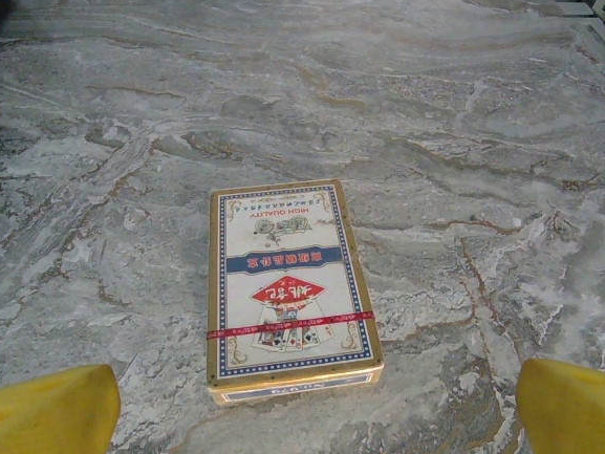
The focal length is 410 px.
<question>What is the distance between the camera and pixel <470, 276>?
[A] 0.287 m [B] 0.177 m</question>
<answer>B</answer>
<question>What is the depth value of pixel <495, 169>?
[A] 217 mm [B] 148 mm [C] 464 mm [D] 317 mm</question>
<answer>A</answer>
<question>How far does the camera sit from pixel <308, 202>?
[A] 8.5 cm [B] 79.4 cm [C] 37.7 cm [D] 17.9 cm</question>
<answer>D</answer>
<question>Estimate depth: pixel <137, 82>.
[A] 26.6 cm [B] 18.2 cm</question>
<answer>A</answer>
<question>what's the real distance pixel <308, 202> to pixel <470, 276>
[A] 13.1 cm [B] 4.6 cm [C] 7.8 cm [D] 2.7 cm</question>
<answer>C</answer>
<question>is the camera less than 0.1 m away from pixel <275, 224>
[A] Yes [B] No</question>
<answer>B</answer>
